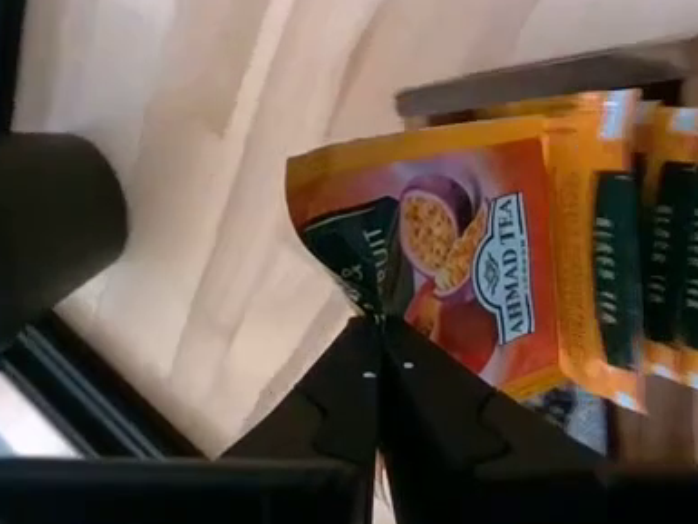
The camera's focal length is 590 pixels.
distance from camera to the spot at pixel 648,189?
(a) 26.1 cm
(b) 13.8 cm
b
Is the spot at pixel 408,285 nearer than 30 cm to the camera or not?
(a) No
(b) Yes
b
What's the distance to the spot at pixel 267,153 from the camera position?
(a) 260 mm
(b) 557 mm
a
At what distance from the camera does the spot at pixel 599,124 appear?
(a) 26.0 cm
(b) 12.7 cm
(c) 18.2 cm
b
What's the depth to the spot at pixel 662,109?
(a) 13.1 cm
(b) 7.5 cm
a
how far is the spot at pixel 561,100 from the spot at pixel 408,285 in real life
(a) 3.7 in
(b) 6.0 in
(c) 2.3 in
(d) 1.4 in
c
